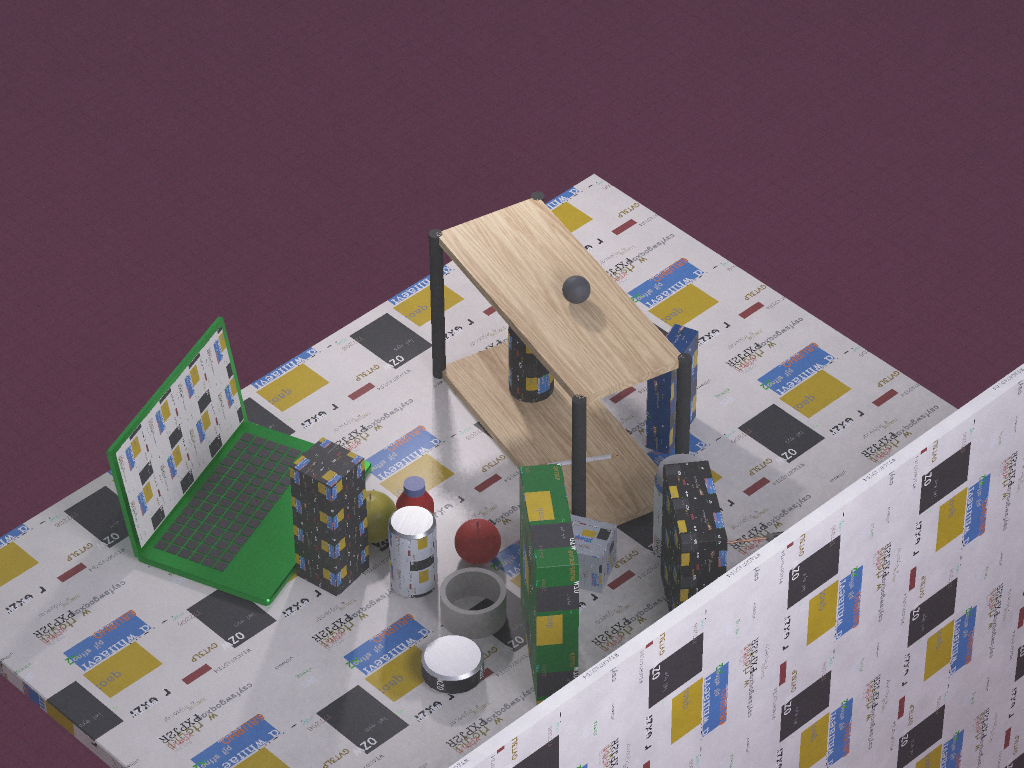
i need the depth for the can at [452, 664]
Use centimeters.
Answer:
519
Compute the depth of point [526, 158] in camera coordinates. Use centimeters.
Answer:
706
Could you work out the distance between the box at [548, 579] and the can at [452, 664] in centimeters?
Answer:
25
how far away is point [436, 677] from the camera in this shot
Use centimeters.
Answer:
518
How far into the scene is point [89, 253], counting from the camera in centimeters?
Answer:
687
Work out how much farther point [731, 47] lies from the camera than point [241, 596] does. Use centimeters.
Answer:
197
